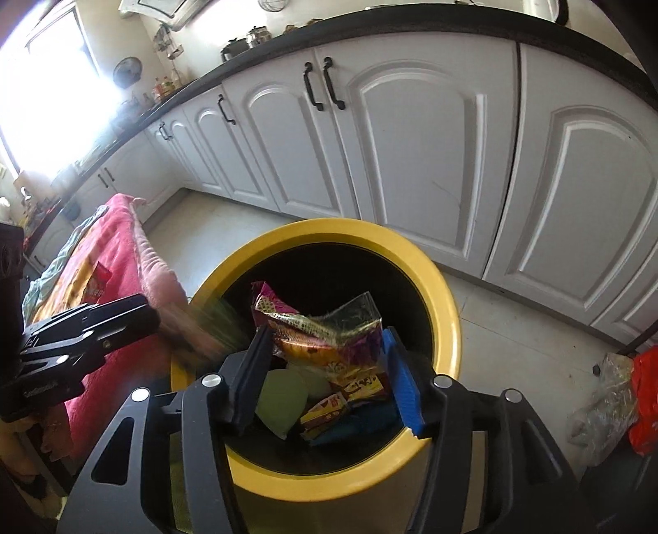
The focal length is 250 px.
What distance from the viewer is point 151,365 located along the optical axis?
0.205m

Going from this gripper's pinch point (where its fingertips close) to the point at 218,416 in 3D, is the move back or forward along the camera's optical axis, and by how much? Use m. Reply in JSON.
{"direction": "back", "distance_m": 0.065}

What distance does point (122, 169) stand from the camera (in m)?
1.232

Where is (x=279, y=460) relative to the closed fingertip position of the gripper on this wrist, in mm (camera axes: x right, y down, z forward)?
(-45, 141, 53)

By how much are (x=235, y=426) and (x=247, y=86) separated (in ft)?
2.545

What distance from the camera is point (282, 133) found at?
0.647m

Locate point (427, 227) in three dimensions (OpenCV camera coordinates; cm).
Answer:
(26.0, -11.0, 61.0)

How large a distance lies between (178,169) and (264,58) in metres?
1.337

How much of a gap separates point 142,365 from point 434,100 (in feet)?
1.881

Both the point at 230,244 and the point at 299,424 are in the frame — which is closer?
the point at 299,424

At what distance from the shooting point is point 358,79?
0.393 metres

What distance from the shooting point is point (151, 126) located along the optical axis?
1.137m

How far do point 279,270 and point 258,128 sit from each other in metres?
0.607

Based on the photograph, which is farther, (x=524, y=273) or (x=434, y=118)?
(x=524, y=273)

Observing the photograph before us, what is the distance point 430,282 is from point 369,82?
1.376 ft

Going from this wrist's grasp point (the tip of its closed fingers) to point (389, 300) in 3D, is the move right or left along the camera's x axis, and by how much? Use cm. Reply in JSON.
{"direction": "right", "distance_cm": 6.8}

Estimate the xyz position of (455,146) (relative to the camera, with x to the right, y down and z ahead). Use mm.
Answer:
(245, -235, 392)

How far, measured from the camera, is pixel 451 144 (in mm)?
394

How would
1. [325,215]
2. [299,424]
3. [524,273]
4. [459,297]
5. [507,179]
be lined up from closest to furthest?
[299,424], [507,179], [524,273], [459,297], [325,215]

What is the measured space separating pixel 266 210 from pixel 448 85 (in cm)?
107.1

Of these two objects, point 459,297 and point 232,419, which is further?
point 459,297

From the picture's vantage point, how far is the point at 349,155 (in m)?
0.580

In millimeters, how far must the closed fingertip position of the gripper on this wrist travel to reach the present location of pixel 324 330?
14

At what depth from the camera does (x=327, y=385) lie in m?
0.333

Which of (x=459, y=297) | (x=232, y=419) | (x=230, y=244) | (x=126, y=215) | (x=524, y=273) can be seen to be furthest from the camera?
(x=230, y=244)

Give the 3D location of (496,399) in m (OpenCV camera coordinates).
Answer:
(0.061, 0.047, 0.066)

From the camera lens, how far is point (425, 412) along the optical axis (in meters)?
0.065
